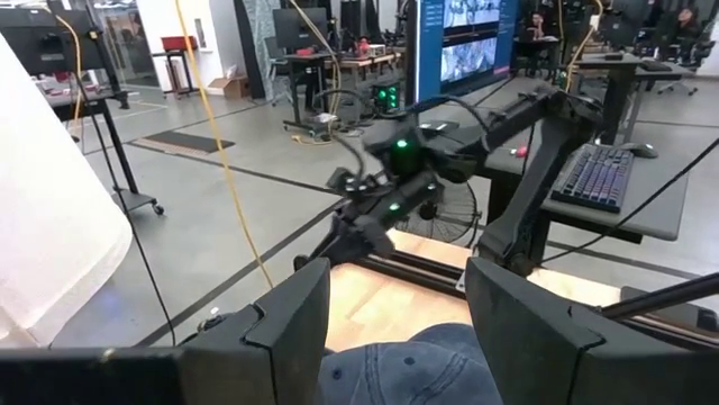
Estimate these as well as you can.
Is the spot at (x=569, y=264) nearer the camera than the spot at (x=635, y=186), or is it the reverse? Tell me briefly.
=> The spot at (x=635, y=186).
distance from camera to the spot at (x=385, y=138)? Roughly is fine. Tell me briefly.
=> I'd say 0.5 m.
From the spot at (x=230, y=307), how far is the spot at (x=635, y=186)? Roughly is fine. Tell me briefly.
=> Just about 1.8 m.
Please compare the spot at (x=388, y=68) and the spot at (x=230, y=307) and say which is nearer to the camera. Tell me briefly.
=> The spot at (x=230, y=307) is closer.
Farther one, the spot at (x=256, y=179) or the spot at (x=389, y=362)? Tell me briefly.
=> That's the spot at (x=256, y=179).
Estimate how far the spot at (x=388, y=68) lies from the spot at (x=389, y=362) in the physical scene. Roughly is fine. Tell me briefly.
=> Roughly 5.8 m in a straight line.
